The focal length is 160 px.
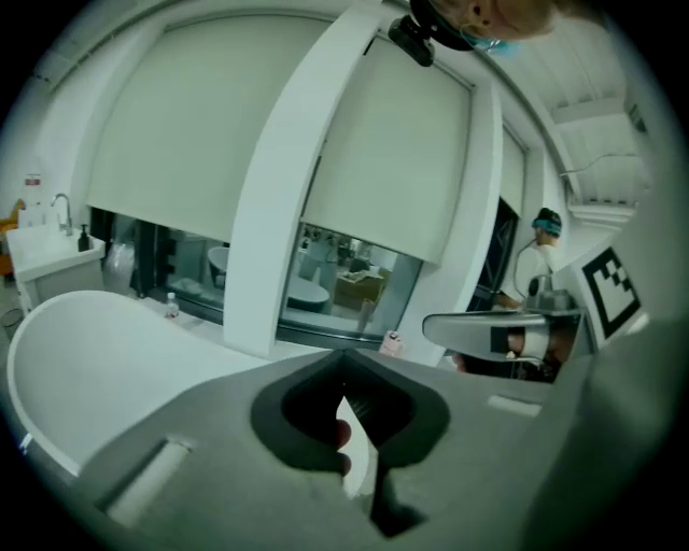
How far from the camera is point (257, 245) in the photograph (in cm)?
52.9

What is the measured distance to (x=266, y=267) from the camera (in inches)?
21.85

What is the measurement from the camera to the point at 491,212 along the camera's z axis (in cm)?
62.8

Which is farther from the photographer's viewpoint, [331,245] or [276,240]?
[331,245]

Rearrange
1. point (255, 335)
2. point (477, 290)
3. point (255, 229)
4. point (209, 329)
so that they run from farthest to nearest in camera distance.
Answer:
point (477, 290) > point (209, 329) > point (255, 335) > point (255, 229)

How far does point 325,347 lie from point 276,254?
0.68m

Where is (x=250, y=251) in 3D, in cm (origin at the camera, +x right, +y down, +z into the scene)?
(-33.8, -8.6, 52.8)

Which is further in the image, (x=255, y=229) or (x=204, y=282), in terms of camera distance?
(x=204, y=282)

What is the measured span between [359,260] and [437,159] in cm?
74.1

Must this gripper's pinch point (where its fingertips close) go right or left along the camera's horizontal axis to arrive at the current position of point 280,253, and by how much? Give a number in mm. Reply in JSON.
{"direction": "left", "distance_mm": 238}

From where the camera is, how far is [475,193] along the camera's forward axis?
26.66 inches

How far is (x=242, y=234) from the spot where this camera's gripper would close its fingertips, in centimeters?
57.6

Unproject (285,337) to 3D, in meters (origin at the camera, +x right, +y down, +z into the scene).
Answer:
(-0.359, 0.379, 0.918)

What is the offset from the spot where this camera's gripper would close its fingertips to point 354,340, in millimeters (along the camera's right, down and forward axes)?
(58, 394, 947)

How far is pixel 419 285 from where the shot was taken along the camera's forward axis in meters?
1.00

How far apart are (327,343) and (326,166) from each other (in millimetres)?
983

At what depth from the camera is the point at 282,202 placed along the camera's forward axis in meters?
0.51

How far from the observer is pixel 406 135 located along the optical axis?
650 mm

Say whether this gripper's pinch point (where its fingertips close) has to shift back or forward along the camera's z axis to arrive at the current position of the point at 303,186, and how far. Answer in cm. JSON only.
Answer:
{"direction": "forward", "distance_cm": 41.0}

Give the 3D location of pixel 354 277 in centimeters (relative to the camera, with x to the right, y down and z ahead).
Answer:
(6.0, 1.2, 99.2)

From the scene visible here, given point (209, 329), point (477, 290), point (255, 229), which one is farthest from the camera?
point (477, 290)

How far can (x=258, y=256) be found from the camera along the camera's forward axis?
539 millimetres

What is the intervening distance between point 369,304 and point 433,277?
0.44 m

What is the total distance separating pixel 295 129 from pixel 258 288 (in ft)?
1.96

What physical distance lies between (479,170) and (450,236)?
41.8 cm

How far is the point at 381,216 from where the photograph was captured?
74.3cm
